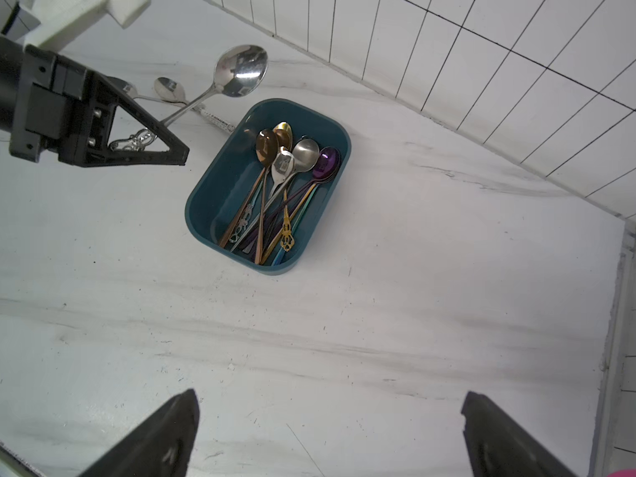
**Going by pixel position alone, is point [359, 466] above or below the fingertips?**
below

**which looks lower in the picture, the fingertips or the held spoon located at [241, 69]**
the fingertips

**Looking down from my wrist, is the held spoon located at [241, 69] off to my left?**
yes

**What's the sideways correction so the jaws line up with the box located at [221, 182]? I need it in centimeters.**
16.0 centimeters to the left

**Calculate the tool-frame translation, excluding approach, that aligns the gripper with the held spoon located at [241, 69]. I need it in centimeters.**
8.6 centimeters to the left, 11.2 centimeters up

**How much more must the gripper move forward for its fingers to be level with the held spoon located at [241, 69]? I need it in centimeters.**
24.6 centimeters

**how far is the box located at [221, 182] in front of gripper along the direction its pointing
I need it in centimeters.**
34.2 centimeters

